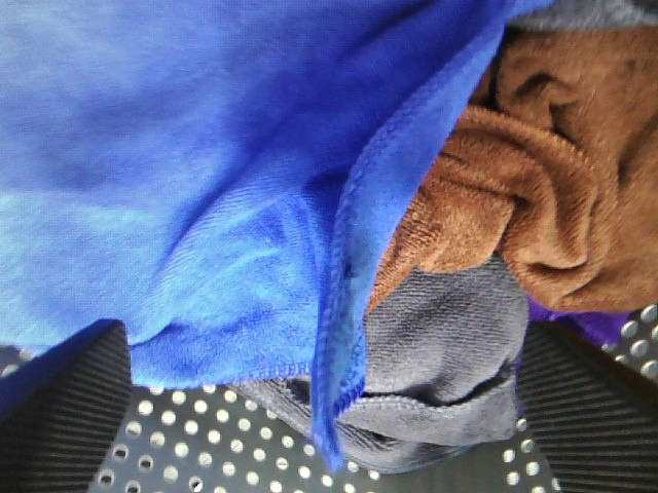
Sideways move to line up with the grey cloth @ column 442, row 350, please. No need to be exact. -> 4 centimeters to the right
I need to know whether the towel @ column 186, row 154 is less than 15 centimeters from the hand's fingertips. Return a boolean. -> True
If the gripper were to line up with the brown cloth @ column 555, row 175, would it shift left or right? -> Right
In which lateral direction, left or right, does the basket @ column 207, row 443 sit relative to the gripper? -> Left
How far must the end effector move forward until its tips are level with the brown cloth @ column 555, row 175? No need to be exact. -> Approximately 7 centimeters
